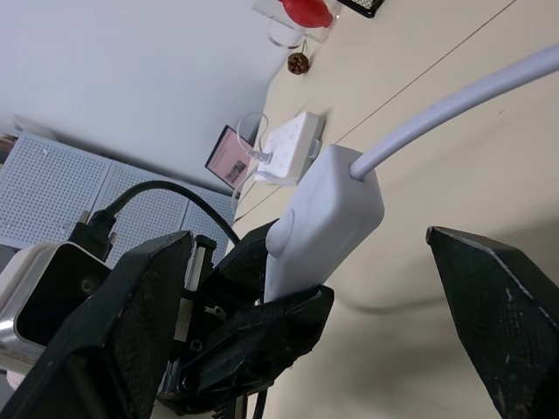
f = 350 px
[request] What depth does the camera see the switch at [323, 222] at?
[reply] 8.6cm
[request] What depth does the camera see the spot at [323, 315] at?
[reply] 10.2cm
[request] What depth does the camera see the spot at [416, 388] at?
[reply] 17.1cm
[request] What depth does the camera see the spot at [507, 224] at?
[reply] 15.6cm
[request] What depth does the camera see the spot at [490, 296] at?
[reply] 7.2cm
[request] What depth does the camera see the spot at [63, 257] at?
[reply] 12.3cm
